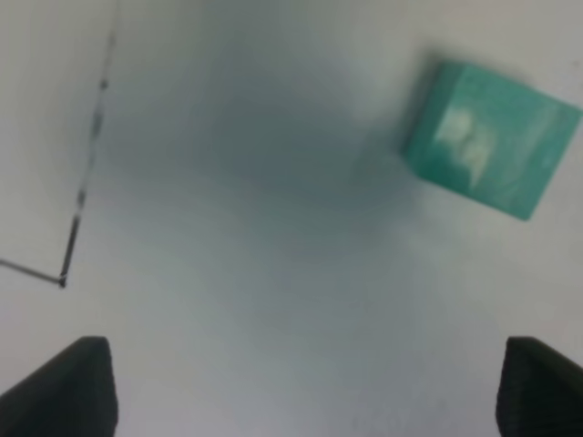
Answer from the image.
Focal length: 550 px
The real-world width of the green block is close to 49 mm.
